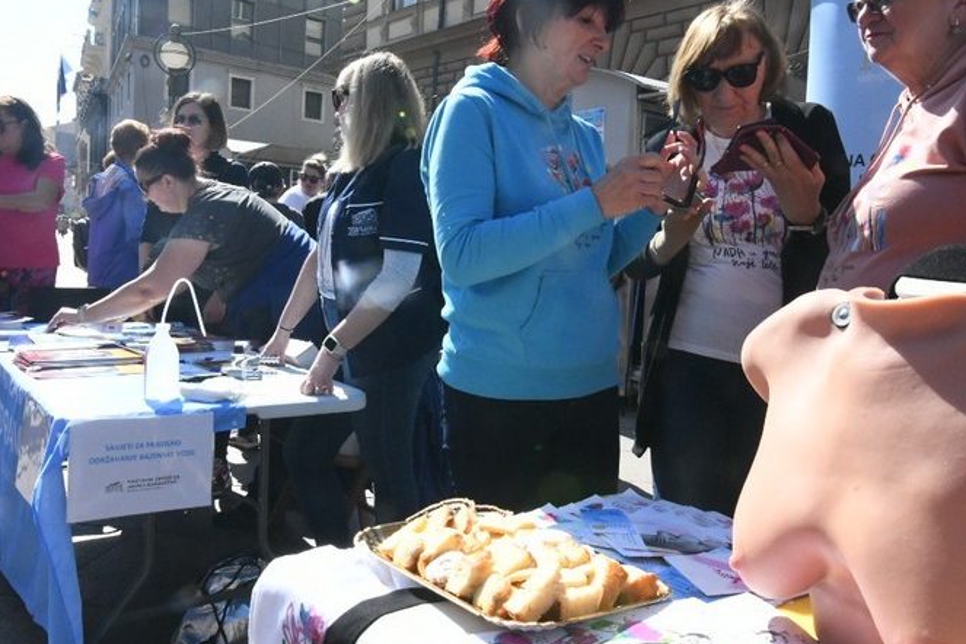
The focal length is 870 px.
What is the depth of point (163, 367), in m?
2.221
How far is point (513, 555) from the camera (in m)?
0.952
